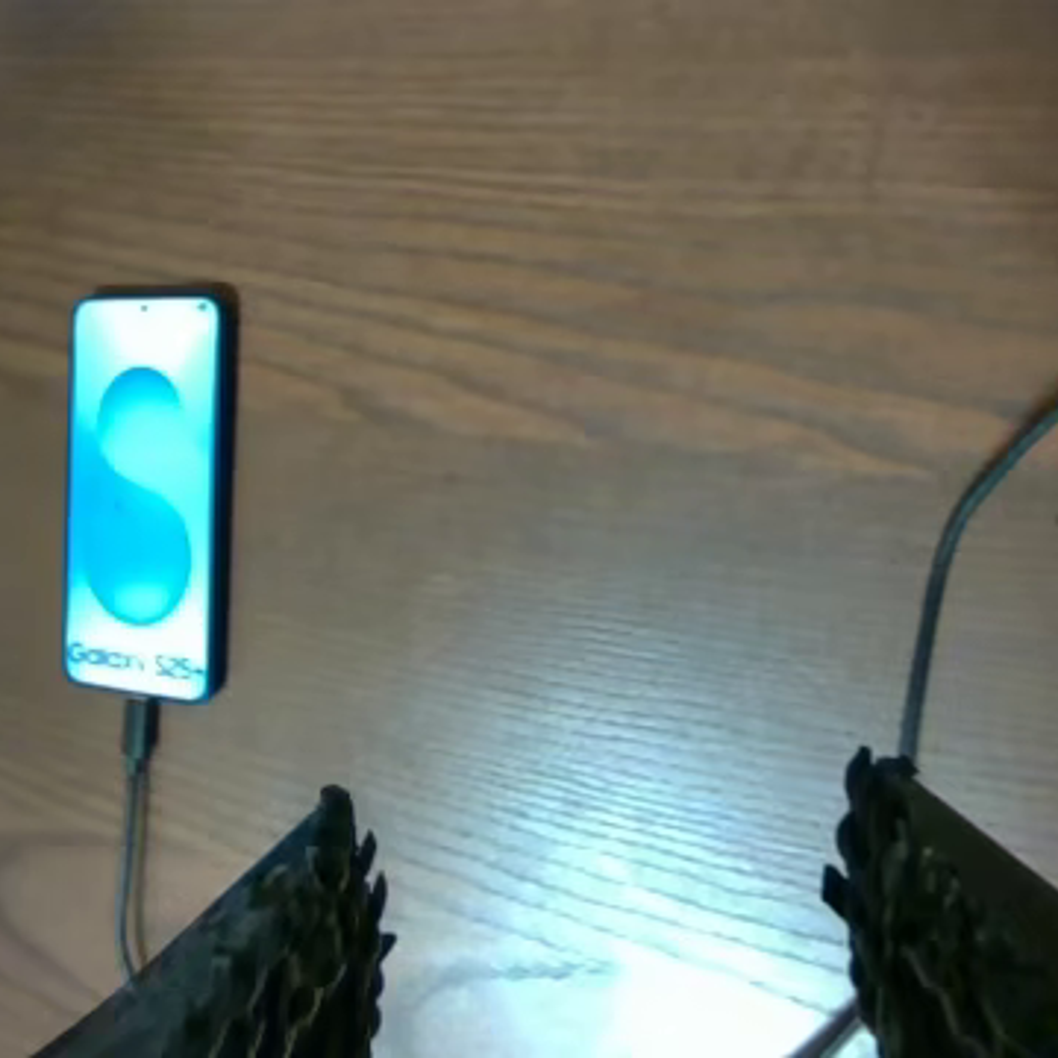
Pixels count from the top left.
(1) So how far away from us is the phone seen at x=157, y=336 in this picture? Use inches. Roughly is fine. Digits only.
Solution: 15
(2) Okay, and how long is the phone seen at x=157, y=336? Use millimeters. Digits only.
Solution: 160
